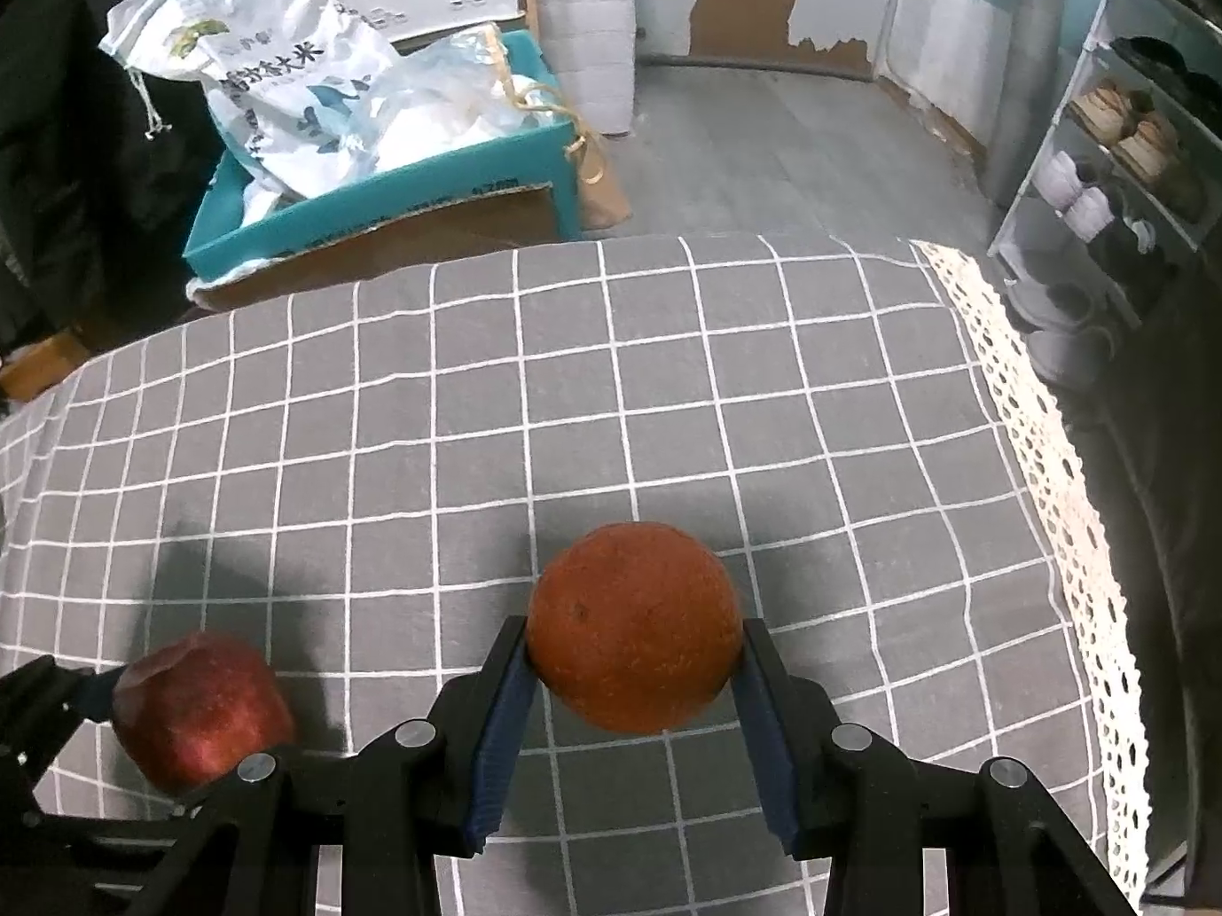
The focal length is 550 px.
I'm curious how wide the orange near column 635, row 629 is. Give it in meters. 0.041 m
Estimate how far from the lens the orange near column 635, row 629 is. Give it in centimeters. 9.3 cm
